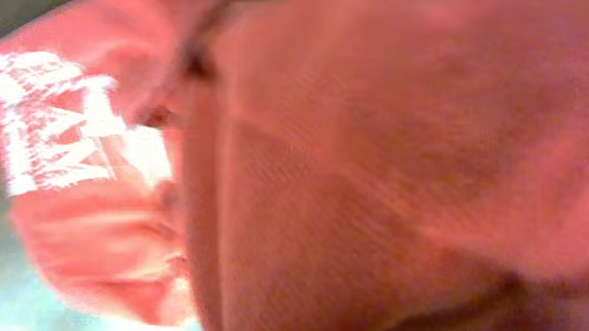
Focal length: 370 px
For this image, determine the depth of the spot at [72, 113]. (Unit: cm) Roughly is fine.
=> 21 centimetres
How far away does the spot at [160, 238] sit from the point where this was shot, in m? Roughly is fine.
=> 0.24 metres
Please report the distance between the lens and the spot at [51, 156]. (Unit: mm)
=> 220 millimetres
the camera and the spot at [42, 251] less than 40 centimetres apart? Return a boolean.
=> true
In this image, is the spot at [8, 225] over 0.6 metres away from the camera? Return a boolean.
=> false
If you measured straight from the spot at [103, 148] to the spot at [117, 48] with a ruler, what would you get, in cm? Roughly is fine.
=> 6 centimetres
